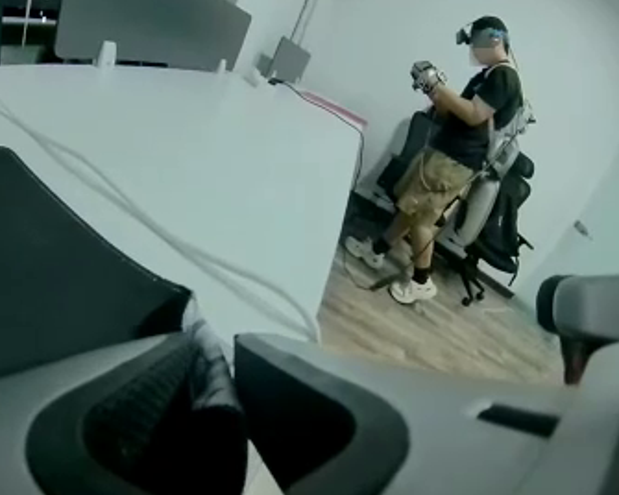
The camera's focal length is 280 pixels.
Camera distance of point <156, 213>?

Roughly 198 mm.

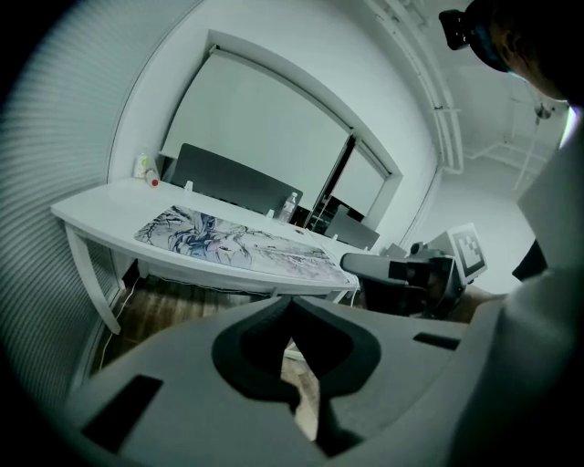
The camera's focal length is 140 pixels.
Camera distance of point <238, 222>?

Roughly 634 mm.

